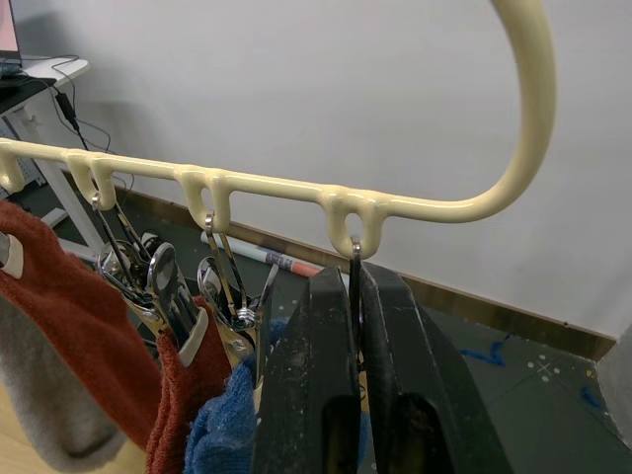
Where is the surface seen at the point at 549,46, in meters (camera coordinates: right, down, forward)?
(0.047, -0.037, 0.074)

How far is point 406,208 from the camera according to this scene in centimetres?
9.8

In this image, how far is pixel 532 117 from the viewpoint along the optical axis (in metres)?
0.08

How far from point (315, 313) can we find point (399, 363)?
0.02 m

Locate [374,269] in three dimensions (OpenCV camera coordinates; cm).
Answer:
(1.4, 0.8, 8.9)

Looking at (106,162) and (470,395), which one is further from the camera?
(106,162)

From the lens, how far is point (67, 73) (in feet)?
3.09

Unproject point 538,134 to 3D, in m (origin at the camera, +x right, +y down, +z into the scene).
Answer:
(0.047, -0.021, 0.079)

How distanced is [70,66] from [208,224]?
3.630ft

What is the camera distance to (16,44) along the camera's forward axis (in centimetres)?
88.4

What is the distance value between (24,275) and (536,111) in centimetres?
22.1

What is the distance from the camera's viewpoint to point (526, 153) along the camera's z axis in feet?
0.27

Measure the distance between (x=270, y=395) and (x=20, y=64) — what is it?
1.18 metres

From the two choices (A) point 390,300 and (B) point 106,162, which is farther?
(B) point 106,162

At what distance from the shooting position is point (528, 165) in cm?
8.2

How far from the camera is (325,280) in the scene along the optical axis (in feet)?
0.28

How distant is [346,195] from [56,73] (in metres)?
1.12

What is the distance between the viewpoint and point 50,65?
0.95 metres

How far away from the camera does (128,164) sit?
0.442 ft
